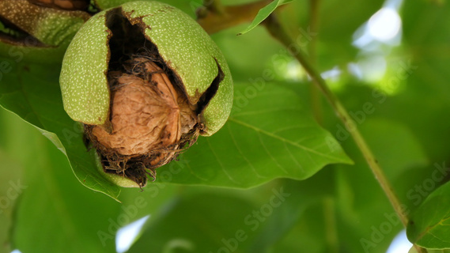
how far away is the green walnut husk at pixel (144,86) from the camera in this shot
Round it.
The green walnut husk at pixel (144,86) sits about 27 centimeters away.
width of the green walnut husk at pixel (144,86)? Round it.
Roughly 5 centimeters.
